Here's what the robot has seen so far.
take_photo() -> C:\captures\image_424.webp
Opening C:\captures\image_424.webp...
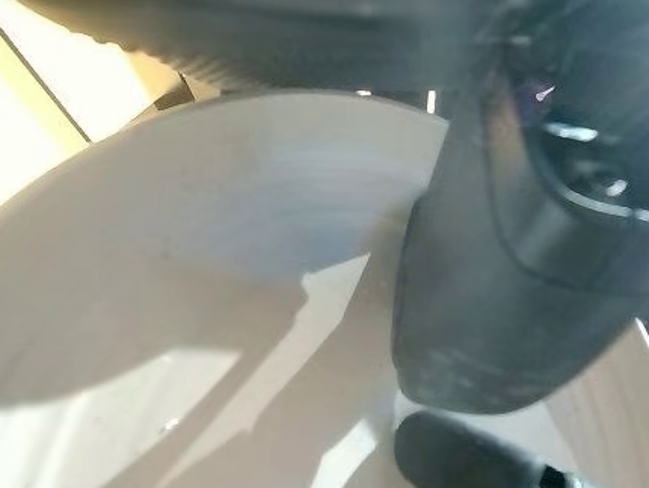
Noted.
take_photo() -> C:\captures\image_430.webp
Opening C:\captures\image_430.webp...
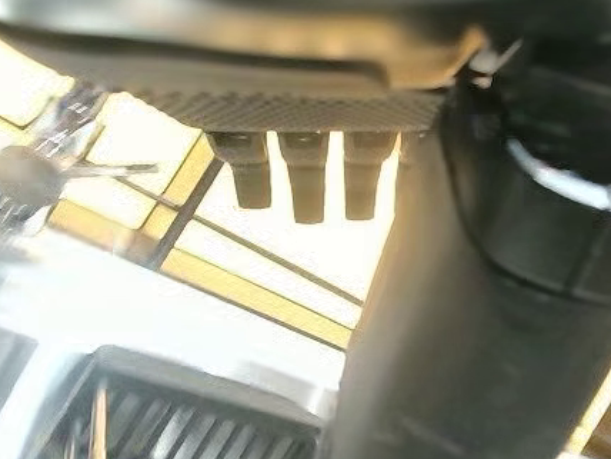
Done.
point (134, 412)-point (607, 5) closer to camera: Point (607, 5)
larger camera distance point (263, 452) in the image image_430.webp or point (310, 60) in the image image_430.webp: Point (263, 452) in the image image_430.webp
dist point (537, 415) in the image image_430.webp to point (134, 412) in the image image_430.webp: 33 centimetres
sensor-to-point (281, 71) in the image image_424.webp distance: 7 centimetres
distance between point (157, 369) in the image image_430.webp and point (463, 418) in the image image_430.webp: 32 centimetres
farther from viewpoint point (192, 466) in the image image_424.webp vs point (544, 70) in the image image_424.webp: Point (192, 466) in the image image_424.webp
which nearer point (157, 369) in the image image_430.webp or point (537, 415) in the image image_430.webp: Point (537, 415) in the image image_430.webp
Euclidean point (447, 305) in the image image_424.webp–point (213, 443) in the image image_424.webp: 6 centimetres
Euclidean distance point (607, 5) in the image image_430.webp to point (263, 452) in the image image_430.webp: 40 centimetres
